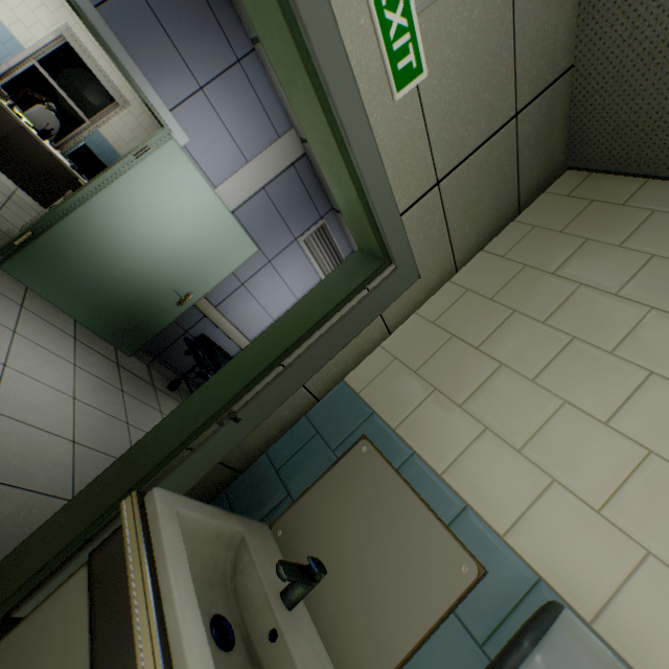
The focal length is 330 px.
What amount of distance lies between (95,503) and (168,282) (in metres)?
3.02

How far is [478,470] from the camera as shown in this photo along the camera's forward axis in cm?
116

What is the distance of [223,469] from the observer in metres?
1.49

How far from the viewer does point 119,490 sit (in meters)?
1.30

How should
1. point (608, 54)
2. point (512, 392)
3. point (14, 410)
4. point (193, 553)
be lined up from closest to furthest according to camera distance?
point (193, 553)
point (512, 392)
point (608, 54)
point (14, 410)

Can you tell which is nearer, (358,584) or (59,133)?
(358,584)

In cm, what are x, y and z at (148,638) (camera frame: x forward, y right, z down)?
(65, -36, 59)

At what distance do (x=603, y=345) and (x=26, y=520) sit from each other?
8.80ft

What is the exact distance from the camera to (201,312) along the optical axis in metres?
4.40

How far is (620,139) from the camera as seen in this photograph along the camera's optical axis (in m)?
1.56

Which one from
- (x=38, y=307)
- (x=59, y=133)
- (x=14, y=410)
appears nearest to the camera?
(x=14, y=410)

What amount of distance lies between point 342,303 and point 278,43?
2.84 ft

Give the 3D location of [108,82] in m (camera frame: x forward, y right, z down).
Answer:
(6.48, -4.39, -4.89)

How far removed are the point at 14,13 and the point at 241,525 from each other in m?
8.96

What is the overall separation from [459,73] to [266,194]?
3.38 metres

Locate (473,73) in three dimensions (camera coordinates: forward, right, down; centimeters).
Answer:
(124, 51, -96)

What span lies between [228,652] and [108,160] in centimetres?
887

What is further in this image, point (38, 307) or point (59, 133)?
point (59, 133)

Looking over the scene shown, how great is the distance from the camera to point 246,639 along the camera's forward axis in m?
0.94

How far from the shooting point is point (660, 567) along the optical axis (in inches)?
33.9

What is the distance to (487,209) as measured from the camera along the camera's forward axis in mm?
1649

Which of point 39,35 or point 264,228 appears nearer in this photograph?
point 264,228

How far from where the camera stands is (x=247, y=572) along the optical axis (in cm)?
105
